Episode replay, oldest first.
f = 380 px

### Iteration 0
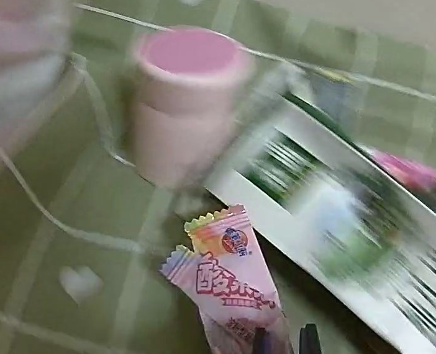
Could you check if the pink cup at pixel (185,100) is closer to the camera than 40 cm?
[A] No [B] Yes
[B] Yes
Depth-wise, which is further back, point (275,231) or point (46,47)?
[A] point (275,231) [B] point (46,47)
[A] point (275,231)
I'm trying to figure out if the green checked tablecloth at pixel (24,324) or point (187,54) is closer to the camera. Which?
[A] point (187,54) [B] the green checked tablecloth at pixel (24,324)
[B] the green checked tablecloth at pixel (24,324)

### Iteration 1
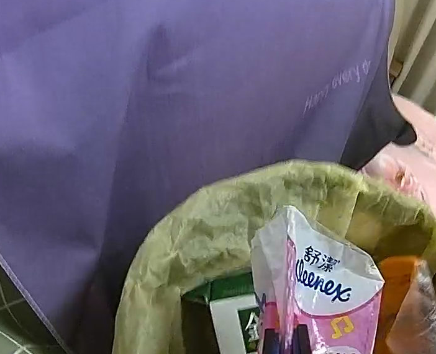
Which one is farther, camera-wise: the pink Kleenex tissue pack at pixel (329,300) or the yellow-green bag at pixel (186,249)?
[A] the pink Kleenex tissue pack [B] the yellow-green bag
[B] the yellow-green bag
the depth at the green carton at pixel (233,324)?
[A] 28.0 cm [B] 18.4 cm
[B] 18.4 cm
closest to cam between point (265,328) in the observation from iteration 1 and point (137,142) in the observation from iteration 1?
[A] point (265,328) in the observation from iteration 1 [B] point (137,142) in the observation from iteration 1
[A] point (265,328) in the observation from iteration 1
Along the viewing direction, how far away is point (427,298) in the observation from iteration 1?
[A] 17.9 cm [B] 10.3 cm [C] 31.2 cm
[A] 17.9 cm
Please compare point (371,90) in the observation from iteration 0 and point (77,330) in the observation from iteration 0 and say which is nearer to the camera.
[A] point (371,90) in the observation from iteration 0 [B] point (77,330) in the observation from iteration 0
[B] point (77,330) in the observation from iteration 0
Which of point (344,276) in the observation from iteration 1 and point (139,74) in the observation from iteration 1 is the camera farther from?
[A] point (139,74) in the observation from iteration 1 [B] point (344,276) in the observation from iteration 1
[A] point (139,74) in the observation from iteration 1
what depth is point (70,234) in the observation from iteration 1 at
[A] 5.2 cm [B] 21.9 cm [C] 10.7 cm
[B] 21.9 cm
